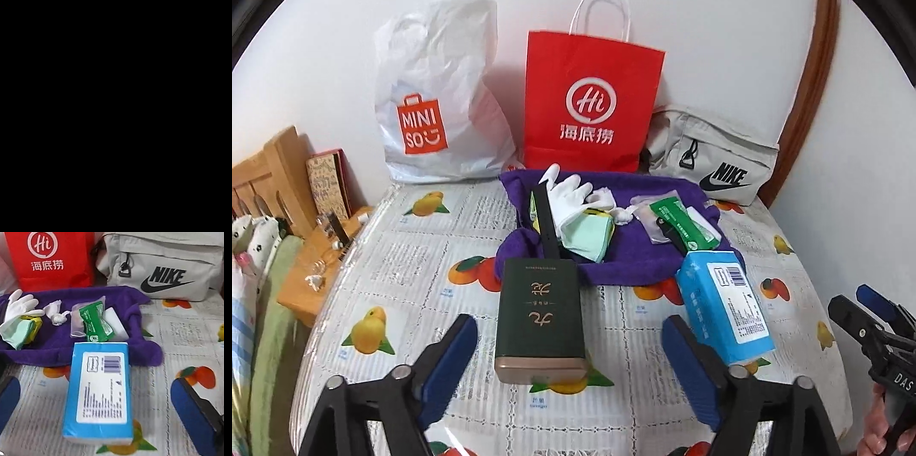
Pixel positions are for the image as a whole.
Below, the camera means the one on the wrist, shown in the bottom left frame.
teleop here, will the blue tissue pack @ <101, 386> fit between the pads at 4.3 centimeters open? No.
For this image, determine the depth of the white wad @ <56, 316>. Approx. 42.3 centimeters.
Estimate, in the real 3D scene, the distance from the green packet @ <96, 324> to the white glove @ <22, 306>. Approx. 17.6 centimeters.
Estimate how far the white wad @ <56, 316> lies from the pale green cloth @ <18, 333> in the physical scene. Approx. 9.8 centimeters.
